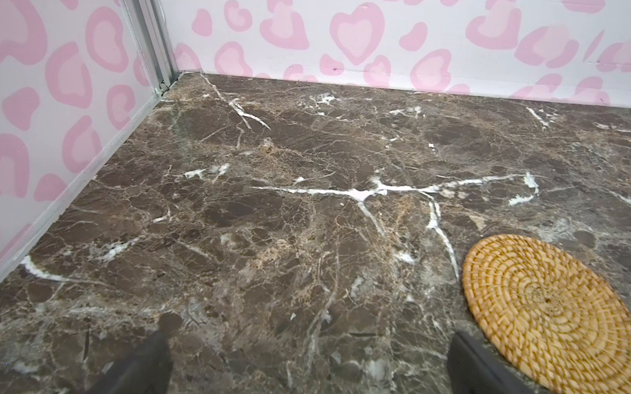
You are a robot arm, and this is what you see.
<question>whether pixel (122, 52) is farther from the viewer than pixel (443, 360)</question>
<answer>Yep.</answer>
<question>Report the depth value at pixel (220, 230).</question>
<answer>About 241 mm from the camera.</answer>
<question>What's the depth of pixel (627, 241) in this frame?</question>
<answer>Maybe 250 mm.</answer>
<question>what depth is pixel (427, 57) at</question>
<answer>Estimated at 406 mm.</answer>
